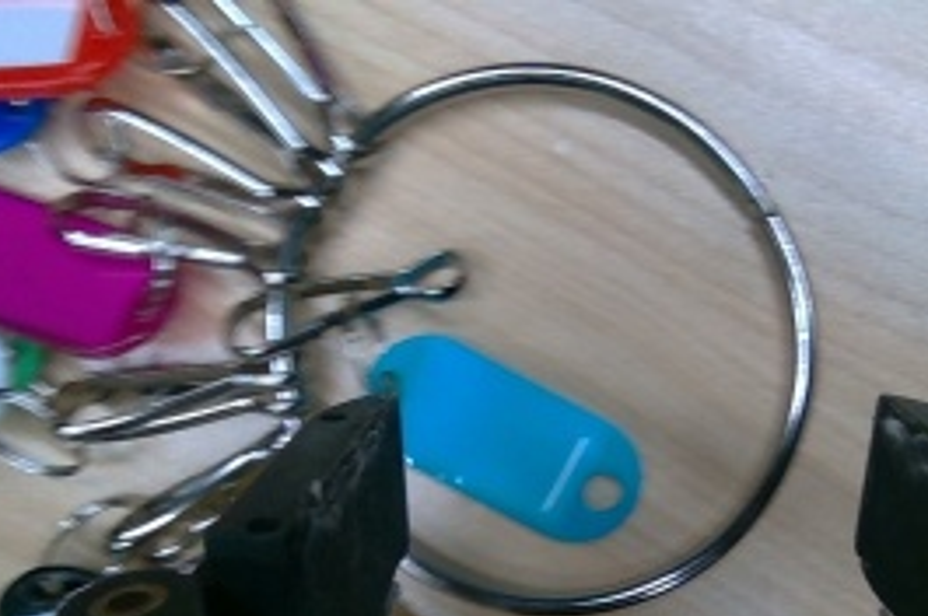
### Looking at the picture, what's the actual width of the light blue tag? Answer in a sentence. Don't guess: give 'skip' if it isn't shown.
I'd estimate 2.1 cm.

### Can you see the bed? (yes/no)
no

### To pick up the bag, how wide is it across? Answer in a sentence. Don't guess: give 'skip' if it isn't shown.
skip

